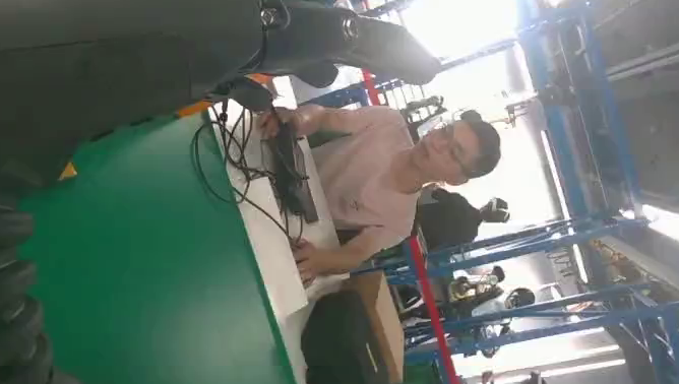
the surface at <341, 224> depth from viewpoint: 1.37 metres
the seated person seen at <381, 172> depth (from camera): 1.34 metres
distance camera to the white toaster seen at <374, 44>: not in frame
